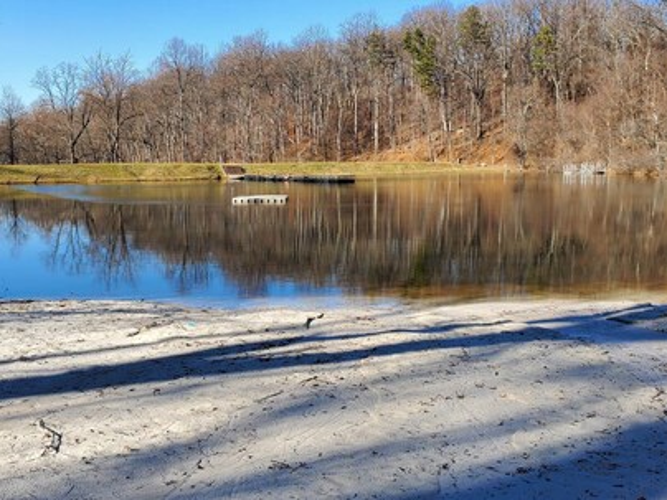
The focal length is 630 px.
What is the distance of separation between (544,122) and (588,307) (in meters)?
60.6

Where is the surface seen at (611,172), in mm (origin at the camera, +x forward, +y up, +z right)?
(56470, 6689, 23873)

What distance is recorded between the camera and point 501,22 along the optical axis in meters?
79.3

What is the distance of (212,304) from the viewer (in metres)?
12.3

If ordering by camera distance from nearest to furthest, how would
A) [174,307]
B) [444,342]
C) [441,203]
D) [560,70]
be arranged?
[444,342]
[174,307]
[441,203]
[560,70]

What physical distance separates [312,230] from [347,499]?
19.8 meters

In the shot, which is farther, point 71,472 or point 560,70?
point 560,70

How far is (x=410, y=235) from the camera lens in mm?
21865

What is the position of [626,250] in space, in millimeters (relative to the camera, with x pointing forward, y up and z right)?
(18913, -1, 8410)

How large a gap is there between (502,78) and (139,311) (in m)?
77.2

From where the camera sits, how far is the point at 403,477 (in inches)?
153

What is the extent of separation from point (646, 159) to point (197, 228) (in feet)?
138

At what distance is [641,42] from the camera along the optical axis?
211 ft

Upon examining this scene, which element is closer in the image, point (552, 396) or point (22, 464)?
point (22, 464)

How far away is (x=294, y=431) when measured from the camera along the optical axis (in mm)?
4491

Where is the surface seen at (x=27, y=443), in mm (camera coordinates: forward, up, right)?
(4103, -1293, -2049)

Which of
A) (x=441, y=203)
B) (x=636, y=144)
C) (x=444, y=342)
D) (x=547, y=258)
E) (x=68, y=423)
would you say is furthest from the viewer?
(x=636, y=144)

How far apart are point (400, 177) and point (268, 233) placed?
39.8 meters

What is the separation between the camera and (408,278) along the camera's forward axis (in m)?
15.1

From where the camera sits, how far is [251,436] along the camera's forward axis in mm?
4373

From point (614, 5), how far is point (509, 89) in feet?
45.4

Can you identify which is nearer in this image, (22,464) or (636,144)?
(22,464)

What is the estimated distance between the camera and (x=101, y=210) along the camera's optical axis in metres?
31.6
